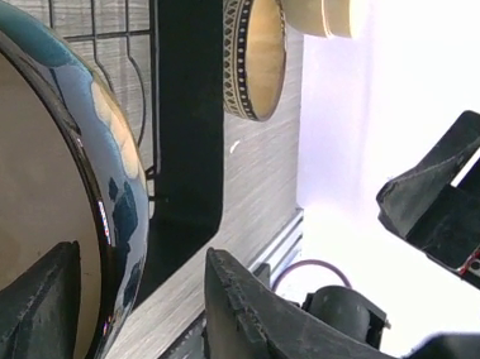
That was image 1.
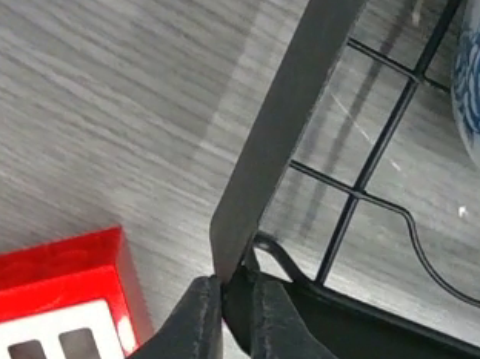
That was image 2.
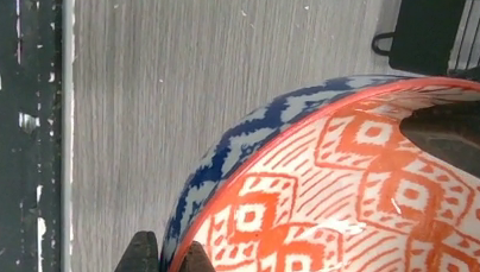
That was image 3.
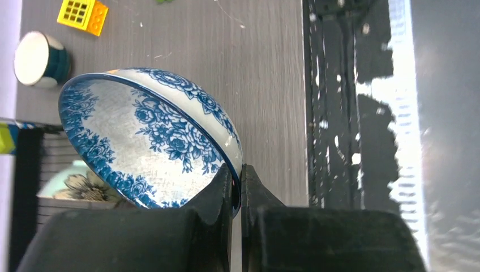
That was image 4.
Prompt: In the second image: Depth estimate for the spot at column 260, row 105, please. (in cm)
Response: 19.9

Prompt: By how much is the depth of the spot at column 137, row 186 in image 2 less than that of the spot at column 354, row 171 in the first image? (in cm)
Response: 65.3

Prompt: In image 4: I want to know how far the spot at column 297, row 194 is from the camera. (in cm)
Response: 35.0

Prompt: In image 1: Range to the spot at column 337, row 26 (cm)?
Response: 63.8

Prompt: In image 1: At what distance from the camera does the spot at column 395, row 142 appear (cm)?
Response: 82.8

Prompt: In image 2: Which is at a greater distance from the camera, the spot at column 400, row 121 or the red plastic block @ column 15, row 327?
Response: spot at column 400, row 121

